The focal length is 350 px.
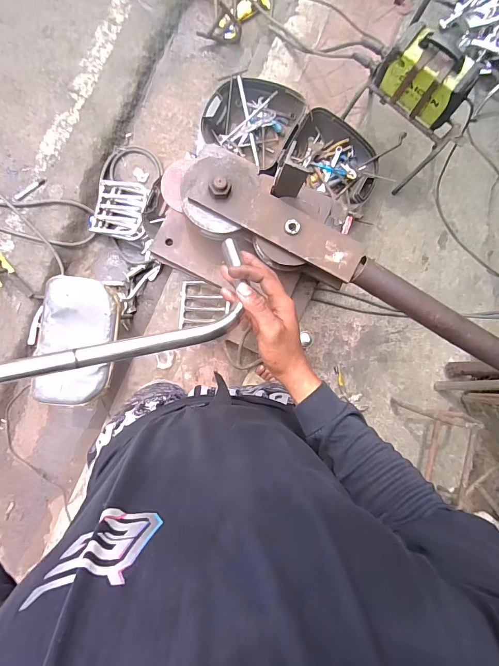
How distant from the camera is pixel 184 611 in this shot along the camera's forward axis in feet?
0.57

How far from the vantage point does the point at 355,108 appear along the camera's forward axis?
1.58 meters

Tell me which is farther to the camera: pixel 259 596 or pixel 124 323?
pixel 124 323

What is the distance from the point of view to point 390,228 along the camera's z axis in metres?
1.57

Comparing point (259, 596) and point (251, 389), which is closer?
point (259, 596)

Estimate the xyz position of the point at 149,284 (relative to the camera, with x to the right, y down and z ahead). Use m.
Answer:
(-0.461, -0.224, 1.628)

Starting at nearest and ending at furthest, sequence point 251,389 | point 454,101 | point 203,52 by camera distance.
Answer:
point 251,389, point 454,101, point 203,52

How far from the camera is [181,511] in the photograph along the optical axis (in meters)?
0.24

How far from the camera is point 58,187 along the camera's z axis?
61.77 inches

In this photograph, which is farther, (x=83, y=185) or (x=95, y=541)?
(x=83, y=185)

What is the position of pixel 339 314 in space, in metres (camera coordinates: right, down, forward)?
(0.394, -0.081, 1.557)

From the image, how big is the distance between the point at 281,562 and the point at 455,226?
5.898 feet

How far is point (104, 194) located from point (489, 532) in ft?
5.71

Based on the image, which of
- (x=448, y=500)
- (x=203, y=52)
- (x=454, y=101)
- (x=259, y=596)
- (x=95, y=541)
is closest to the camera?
(x=259, y=596)

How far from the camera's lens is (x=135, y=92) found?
5.413ft

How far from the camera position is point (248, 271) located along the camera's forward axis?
1.421ft

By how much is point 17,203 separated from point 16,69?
60.9 cm

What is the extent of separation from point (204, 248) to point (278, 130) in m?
1.17

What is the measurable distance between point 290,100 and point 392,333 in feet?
3.57

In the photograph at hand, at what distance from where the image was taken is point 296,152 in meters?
1.53

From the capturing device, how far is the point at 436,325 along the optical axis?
578 millimetres

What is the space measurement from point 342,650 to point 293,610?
0.03m

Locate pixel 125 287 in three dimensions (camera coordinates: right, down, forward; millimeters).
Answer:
(-567, -209, 1619)
